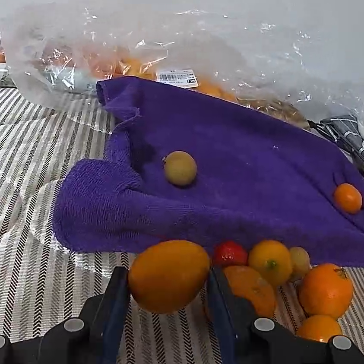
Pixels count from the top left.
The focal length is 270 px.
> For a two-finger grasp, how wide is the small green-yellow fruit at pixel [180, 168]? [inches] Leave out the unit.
1.0
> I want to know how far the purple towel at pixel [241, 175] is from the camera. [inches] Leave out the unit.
9.9
